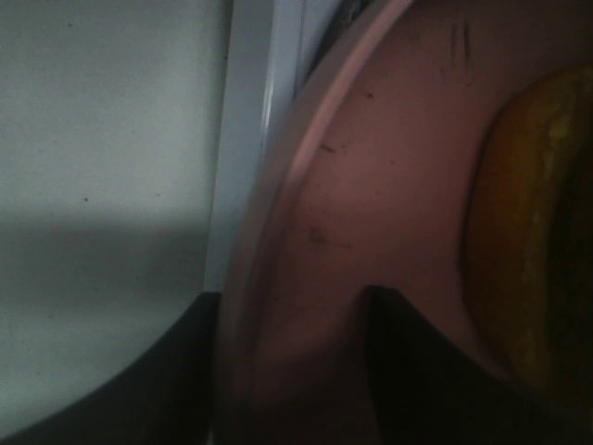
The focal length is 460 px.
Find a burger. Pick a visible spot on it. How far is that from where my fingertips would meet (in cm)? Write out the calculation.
Where the fingertips would meet: at (297, 324), depth ≈ 12.0 cm
Burger: at (533, 233), depth ≈ 13.7 cm
Ahead = object depth - fingertip depth = 13.7 - 12.0 = 1.7 cm
Right of the fingertips ≈ 6.9 cm
Down from the fingertips ≈ -2.3 cm
Total distance = √(ahead² + right² + down²) = √(1.7² + 6.9² + (-2.3)²) = 7.5 cm
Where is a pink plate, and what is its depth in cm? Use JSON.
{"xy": [371, 185], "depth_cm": 12.7}
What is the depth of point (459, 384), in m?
0.07
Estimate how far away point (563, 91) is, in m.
0.14
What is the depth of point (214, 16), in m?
0.16
